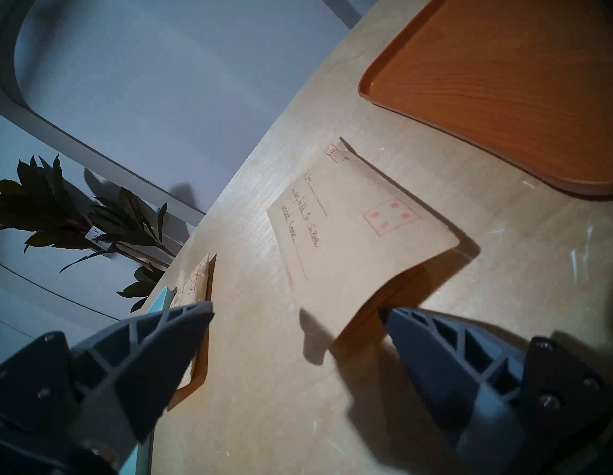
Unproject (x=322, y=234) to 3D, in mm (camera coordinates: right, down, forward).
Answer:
(9, -1, 150)

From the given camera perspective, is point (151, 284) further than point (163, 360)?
Yes

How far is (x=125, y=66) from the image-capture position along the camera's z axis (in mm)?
1100

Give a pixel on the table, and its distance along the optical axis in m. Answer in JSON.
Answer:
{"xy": [249, 368], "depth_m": 0.187}

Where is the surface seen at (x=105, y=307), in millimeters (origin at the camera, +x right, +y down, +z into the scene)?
(-1618, 570, 1895)

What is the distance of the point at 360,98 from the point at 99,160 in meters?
1.58

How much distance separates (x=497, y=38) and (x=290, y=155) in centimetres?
23.0

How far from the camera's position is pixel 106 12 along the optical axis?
0.92m

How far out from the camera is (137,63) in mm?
1110

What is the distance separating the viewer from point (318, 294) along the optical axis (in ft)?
0.42

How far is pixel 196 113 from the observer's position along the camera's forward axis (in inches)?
52.03

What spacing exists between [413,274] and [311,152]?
191 mm

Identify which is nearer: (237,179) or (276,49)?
(237,179)

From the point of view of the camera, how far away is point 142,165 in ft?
4.61

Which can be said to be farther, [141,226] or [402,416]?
[141,226]

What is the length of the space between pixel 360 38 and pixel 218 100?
1.21 m

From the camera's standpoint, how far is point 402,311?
0.10 m

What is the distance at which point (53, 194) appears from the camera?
105.7cm
